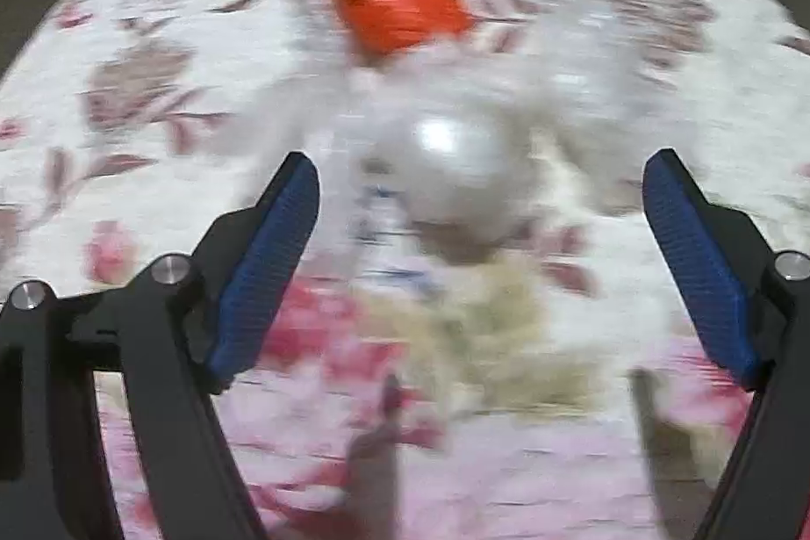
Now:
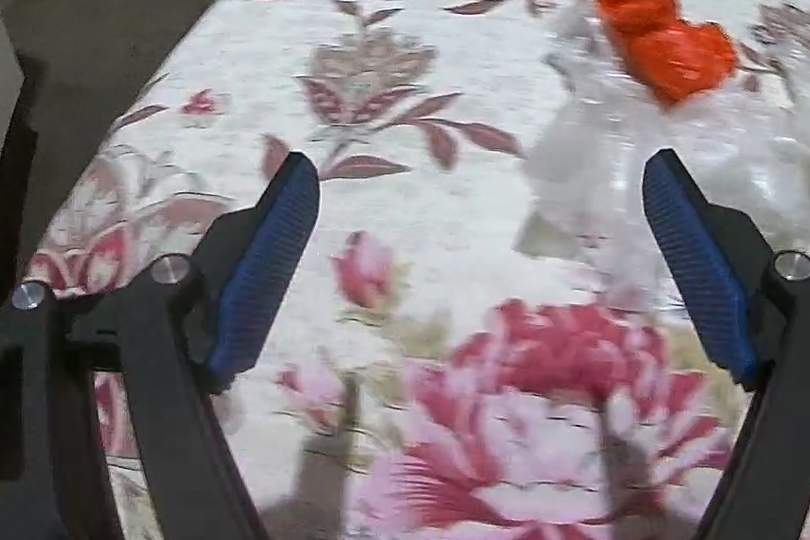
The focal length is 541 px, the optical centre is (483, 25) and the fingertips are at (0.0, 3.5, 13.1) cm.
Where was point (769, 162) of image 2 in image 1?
[453, 115]
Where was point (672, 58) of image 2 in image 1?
[387, 22]
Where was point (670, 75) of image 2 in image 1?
[386, 39]
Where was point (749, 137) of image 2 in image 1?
[439, 90]
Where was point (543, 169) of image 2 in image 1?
[258, 148]
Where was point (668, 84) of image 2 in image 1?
[386, 49]
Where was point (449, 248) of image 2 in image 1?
[174, 227]
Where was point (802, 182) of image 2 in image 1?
[500, 132]
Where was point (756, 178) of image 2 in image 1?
[424, 135]
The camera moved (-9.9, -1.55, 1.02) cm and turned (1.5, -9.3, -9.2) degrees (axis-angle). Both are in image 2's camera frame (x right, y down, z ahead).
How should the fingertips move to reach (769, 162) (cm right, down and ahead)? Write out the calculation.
In image 1: (453, 115)
Lens distortion: too large to triangulate
Estimated depth ~ 18.3 cm
Right of the camera ~ 11.0 cm
Down from the camera ~ 5.3 cm
Offset = (right, down, depth) - fingertips = (11.0, 5.3, 18.3) - (0.0, 3.5, 13.1) = (11.0, 1.8, 5.2) cm
Between the fingers? no
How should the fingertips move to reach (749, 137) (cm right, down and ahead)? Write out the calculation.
In image 1: (439, 90)
Lens distortion: too large to triangulate
Estimated depth ~ 19.7 cm
Right of the camera ~ 10.8 cm
Down from the camera ~ 4.5 cm
Offset = (right, down, depth) - fingertips = (10.8, 4.5, 19.7) - (0.0, 3.5, 13.1) = (10.8, 1.0, 6.6) cm
Between the fingers? no
